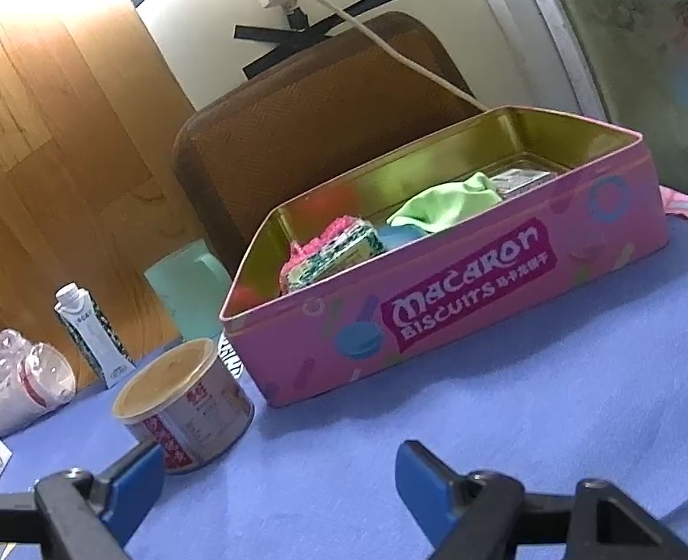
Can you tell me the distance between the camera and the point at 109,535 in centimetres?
6.4

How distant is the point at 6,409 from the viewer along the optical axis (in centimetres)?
53.6

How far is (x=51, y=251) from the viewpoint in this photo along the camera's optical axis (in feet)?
1.97

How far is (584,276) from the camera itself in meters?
0.28

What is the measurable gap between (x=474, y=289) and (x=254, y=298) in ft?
0.58

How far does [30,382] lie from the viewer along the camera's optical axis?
53.6cm

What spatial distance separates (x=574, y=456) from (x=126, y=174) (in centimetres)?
58.5

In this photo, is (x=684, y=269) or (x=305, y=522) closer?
(x=305, y=522)

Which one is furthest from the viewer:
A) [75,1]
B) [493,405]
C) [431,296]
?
[75,1]

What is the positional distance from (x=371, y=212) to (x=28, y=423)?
0.52 m

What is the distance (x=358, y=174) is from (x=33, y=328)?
0.50 meters

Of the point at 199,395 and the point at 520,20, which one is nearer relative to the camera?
the point at 199,395

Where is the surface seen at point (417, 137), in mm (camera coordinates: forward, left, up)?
(598, -92, 174)

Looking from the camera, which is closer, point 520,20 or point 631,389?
point 631,389

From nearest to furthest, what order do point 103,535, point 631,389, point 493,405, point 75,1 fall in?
point 103,535 → point 631,389 → point 493,405 → point 75,1

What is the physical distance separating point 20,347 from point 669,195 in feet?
2.48

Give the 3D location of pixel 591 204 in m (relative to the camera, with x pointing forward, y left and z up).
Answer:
(0.264, -0.144, 0.045)

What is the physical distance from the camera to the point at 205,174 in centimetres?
57.8

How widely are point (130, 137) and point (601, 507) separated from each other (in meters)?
0.63

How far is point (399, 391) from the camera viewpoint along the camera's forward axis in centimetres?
27.9

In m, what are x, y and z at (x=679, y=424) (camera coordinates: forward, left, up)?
(0.165, -0.139, -0.053)

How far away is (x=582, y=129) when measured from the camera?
35.7 centimetres

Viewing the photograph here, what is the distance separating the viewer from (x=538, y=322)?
27.4 centimetres
